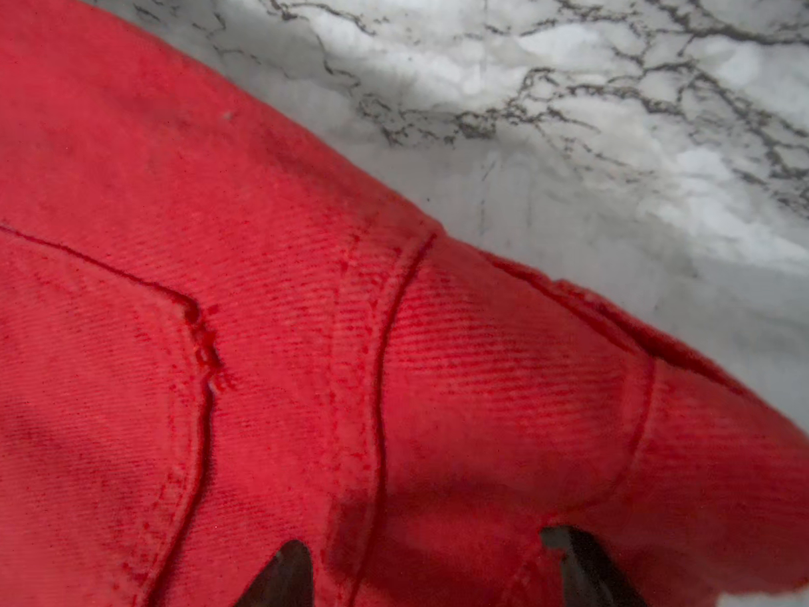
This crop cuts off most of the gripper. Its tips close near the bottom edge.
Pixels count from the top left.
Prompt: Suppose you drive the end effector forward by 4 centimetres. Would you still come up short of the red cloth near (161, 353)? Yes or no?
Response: No.

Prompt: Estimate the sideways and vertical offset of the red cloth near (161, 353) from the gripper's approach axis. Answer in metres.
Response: Shift 0.063 metres left and 0.035 metres up.

